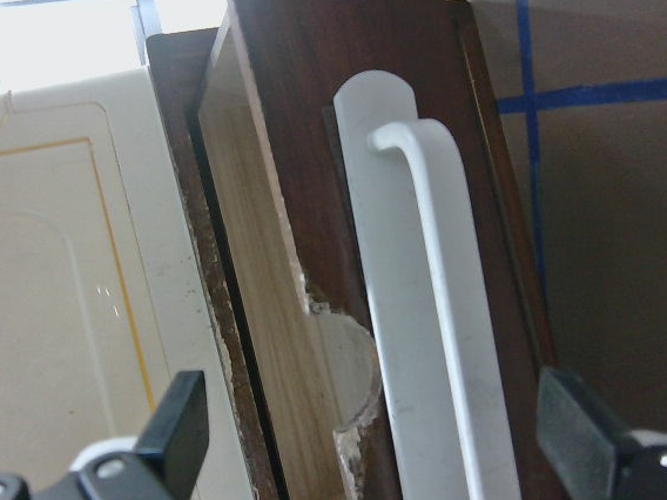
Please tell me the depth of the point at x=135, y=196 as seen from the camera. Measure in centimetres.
Maybe 29.8 centimetres.
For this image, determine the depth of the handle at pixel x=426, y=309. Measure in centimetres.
It's roughly 15.0 centimetres from the lens.
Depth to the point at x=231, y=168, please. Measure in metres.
Estimated at 0.307 metres.
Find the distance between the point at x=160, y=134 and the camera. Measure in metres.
Estimated at 0.302 metres.
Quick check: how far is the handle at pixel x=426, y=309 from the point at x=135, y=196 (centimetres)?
It comes to 20.4 centimetres.
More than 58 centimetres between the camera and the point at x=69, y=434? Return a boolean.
false
